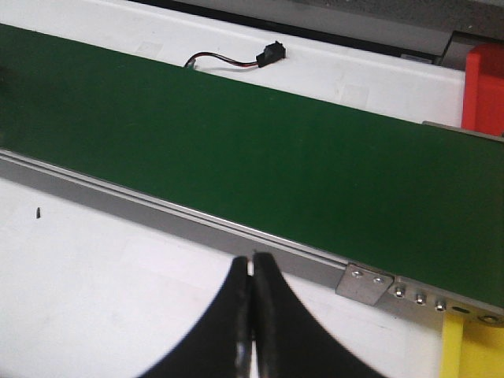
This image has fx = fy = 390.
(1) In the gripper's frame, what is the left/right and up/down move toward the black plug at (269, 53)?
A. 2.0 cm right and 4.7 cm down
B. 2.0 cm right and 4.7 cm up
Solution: B
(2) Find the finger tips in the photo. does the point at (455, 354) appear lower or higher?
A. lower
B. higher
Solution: A
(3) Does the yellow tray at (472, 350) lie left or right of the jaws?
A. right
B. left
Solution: A
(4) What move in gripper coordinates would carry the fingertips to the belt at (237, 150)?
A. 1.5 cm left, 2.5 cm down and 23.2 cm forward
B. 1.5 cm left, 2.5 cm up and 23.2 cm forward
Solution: A
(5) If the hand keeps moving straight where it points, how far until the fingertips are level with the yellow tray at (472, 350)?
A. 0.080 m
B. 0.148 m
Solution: B
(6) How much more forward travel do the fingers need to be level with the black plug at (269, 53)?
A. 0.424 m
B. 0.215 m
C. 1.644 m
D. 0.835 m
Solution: A
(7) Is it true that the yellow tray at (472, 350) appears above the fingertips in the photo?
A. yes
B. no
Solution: B
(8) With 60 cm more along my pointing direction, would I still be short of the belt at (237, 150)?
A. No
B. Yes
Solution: A
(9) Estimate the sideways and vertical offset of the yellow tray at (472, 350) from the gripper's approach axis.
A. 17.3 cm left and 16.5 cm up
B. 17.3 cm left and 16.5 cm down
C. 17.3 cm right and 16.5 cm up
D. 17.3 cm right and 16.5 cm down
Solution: D
